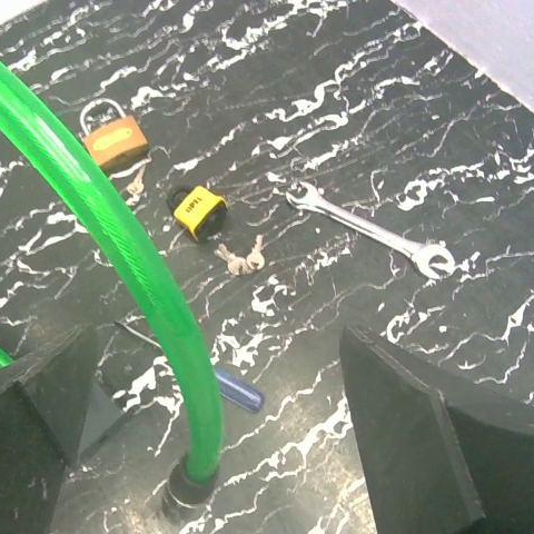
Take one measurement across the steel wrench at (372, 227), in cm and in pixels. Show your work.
Physical size: about 17.0 cm
Endpoints: (304, 192), (452, 270)
Size in the image = sqrt((452 - 304)^2 + (270 - 192)^2) = 167 px
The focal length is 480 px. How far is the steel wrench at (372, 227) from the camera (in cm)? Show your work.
Depth = focal length * physical size / size in the image = 480 * 17.0 / 167 = 48.9 cm
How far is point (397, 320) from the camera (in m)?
0.462
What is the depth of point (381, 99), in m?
0.570
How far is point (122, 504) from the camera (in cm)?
42.1
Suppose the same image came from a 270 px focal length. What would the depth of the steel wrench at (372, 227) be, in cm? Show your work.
Depth = focal length * physical size / size in the image = 270 * 17.0 / 167 = 27.5 cm
